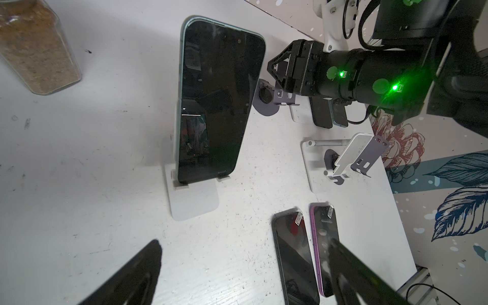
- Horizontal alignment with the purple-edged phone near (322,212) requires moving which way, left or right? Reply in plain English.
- In this image, the purple-edged phone near (322,212) sits on the gripper's right.
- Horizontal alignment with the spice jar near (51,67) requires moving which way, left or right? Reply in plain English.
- In this image, the spice jar near (51,67) sits on the gripper's left.
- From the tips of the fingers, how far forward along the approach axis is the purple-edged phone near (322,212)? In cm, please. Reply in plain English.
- The gripper's remaining advance to be level with the purple-edged phone near (322,212) is 20.0 cm.
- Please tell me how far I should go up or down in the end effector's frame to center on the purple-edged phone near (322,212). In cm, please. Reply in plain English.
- For the arm to point straight at the purple-edged phone near (322,212), its up/down shift in the tool frame is 18.3 cm down.
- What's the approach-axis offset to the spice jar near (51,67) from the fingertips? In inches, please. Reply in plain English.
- The approach-axis offset between the TCP and the spice jar near (51,67) is 5.1 in.
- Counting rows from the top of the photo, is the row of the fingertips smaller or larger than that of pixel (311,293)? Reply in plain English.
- The row number is smaller for the fingertips.
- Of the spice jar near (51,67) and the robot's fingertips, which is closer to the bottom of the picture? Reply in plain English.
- The robot's fingertips are closer to the bottom edge than the spice jar near (51,67).
